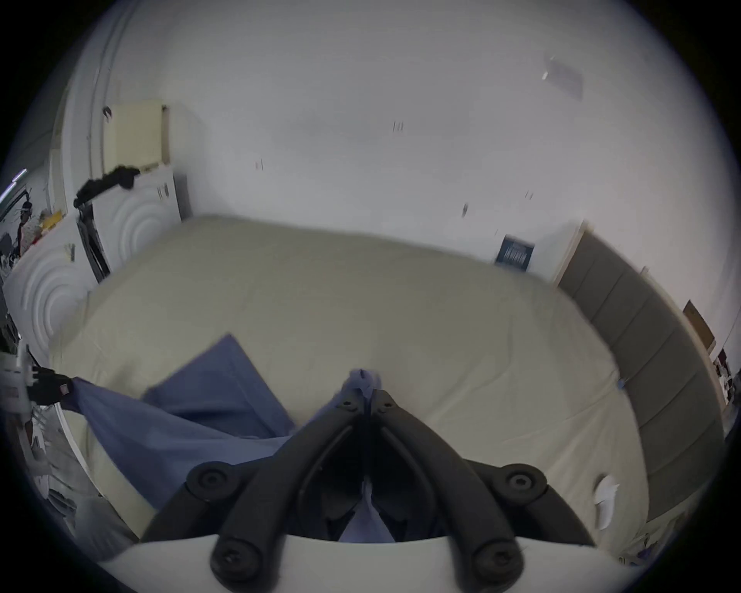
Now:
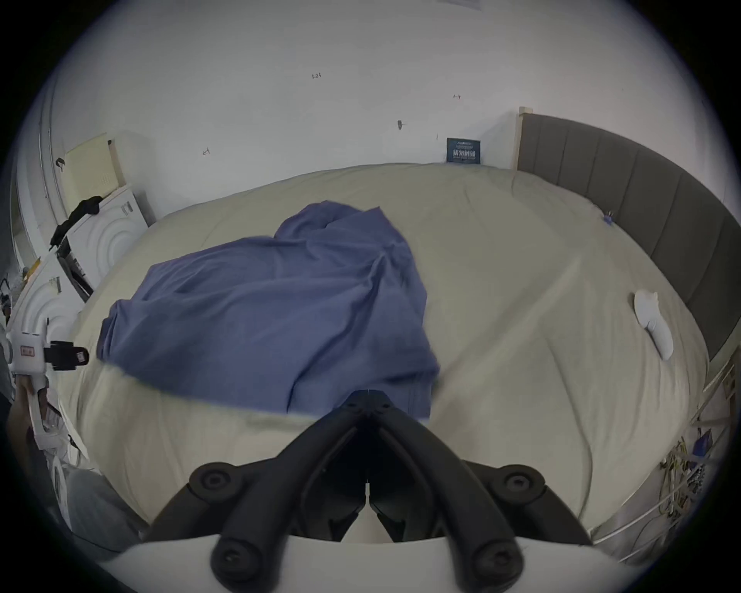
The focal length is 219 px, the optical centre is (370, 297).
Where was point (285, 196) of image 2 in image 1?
[333, 272]
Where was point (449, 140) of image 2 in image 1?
[506, 239]
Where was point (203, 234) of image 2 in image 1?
[239, 290]
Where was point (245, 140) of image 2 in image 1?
[304, 172]
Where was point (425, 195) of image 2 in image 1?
[472, 332]
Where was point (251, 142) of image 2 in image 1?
[309, 177]
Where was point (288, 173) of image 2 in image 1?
[338, 223]
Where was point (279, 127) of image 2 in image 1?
[342, 172]
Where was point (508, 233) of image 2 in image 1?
[530, 409]
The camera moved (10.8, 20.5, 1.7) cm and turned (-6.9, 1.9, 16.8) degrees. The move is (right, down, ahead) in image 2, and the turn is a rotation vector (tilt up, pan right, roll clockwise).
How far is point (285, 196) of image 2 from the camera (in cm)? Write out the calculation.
Same point in image 1: (333, 272)
Lens distortion: too large to triangulate
Depth by eye ≈ 60.7 cm
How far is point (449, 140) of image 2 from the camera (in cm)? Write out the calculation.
Same point in image 1: (506, 239)
Lens distortion: too large to triangulate
Depth by eye ≈ 81.8 cm
